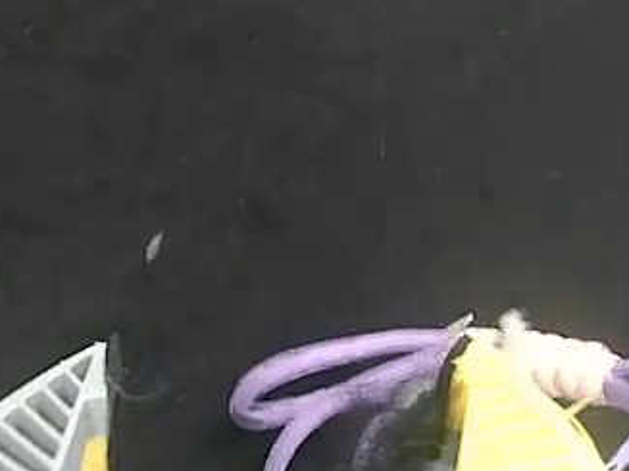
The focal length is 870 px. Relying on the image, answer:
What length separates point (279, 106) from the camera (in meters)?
0.29

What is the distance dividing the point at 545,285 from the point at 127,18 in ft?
0.59

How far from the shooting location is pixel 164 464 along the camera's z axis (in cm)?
25.7

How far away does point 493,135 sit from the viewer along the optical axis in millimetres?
336

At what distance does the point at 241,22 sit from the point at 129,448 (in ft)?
0.47

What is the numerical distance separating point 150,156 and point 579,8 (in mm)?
196

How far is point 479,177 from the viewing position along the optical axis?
1.080ft

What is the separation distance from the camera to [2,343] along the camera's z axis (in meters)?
0.24

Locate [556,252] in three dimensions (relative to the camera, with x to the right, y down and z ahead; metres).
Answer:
(0.090, 0.006, 0.340)

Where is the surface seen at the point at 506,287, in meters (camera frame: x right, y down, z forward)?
(0.069, 0.019, 0.327)

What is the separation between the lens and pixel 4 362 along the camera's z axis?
0.24 metres

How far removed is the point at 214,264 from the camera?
0.28 metres

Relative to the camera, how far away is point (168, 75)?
0.912ft

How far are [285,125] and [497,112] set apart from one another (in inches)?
3.53

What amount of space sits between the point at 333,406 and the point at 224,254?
0.191ft

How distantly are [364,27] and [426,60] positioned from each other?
0.03 meters

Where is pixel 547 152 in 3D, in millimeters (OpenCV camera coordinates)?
(88, -32, 346)

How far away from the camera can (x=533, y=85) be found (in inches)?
13.73
